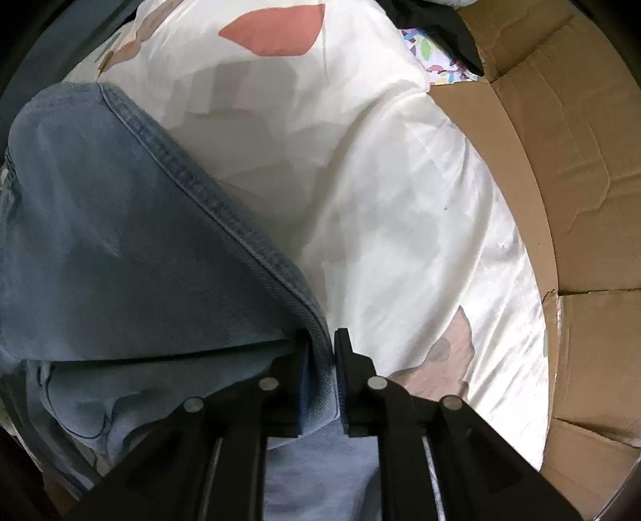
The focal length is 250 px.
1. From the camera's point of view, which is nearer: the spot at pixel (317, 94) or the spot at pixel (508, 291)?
Going with the spot at pixel (317, 94).
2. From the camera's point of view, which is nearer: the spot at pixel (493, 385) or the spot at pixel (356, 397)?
Going with the spot at pixel (356, 397).
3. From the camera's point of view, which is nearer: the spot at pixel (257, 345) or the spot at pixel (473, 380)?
Going with the spot at pixel (257, 345).
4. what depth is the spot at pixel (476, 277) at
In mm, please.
About 147mm.
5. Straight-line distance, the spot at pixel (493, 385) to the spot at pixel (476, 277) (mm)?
Estimated: 96mm.
